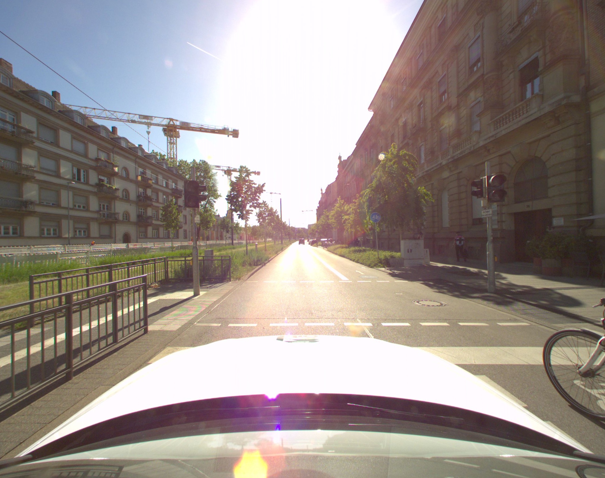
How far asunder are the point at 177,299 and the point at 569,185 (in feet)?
46.9

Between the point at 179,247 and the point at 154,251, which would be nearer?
the point at 154,251

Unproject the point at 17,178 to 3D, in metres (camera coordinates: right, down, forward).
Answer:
(-25.54, -5.31, 21.96)

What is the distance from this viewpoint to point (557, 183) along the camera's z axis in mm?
10524

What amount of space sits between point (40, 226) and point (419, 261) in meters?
33.7

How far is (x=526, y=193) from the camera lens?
12459mm

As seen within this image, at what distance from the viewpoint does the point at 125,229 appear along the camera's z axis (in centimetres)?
3598

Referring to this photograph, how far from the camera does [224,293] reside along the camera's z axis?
23.7 feet

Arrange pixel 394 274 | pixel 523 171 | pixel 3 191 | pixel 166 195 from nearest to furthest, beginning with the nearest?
pixel 394 274
pixel 523 171
pixel 3 191
pixel 166 195

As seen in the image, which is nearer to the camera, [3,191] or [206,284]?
[206,284]

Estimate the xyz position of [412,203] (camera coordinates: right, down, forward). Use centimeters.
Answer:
(614, -196, 1455)

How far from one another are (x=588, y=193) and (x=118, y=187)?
4426cm

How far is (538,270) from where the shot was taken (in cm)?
986

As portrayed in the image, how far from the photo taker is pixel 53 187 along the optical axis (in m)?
25.4

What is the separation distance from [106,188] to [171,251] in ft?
43.9

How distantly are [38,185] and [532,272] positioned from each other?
37436 millimetres

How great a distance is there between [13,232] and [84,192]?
28.2ft

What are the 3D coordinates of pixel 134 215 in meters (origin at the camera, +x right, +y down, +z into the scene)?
(-25.72, -3.47, 38.04)

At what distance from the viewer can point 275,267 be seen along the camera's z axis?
14394mm

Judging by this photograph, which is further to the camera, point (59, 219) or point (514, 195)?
point (59, 219)

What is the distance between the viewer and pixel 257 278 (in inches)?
404

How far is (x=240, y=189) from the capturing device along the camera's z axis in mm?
15884

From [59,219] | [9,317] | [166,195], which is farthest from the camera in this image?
[166,195]
